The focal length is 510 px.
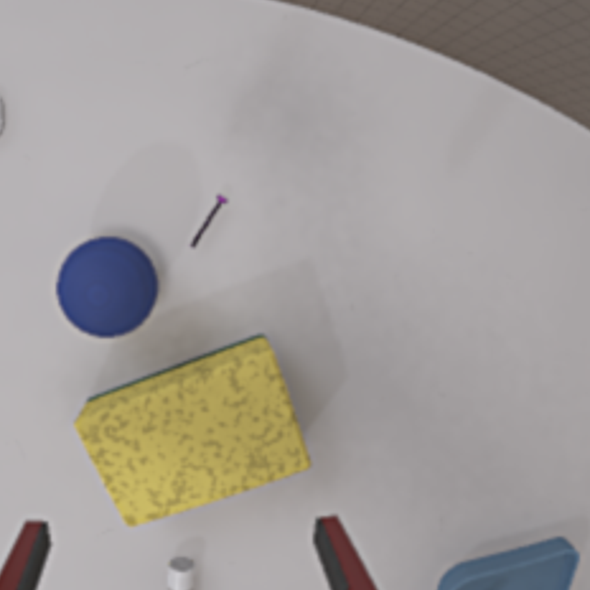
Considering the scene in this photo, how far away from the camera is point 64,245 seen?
0.708ft

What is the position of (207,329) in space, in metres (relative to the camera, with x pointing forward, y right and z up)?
(0.234, -0.040, -0.016)

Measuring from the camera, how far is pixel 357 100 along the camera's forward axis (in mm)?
230

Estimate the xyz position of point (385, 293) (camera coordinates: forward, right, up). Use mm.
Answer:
(247, 44, 1)

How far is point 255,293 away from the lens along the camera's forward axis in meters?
0.235

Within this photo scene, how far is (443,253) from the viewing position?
9.79 inches

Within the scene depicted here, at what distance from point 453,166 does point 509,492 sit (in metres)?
0.190

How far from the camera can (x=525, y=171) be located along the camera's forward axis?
9.85 inches

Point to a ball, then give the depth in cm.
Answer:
(108,286), 18.2 cm

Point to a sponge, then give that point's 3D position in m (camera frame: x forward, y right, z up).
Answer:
(194,433), at (0.209, -0.042, -0.059)

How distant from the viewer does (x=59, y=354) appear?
0.223 metres

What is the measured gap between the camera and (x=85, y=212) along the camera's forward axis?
0.215m

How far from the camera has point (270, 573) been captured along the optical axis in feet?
0.862
